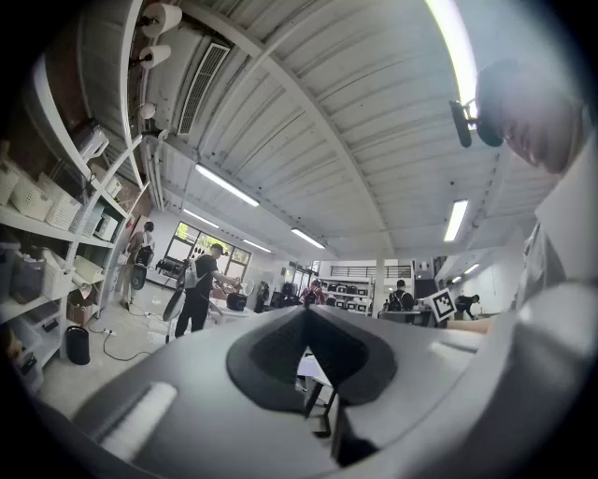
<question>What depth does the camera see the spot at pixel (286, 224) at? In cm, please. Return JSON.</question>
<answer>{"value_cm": 328.3}</answer>
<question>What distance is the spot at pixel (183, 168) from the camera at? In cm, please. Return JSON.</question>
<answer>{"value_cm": 230.0}</answer>
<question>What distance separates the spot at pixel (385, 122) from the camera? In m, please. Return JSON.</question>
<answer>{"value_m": 1.090}</answer>
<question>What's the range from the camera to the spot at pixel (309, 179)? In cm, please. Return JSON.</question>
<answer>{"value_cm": 213.9}</answer>
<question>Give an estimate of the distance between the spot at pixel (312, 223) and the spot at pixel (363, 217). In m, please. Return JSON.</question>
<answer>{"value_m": 1.225}</answer>
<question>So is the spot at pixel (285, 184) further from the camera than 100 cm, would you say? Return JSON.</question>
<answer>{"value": true}</answer>
